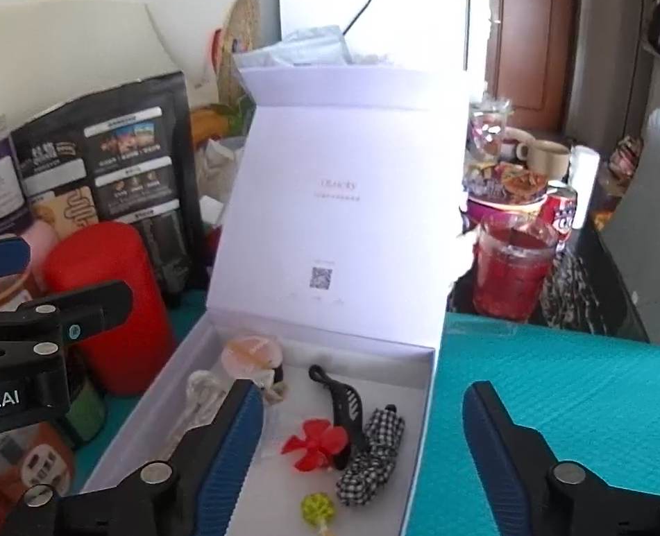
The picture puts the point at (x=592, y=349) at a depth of 376 mm.
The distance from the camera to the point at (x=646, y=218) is 709 mm.
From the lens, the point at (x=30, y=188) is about 369 mm away.
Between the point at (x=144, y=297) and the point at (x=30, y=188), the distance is 187 mm.
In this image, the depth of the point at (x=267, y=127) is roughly 431 mm.
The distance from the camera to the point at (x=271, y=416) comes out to 363 mm.
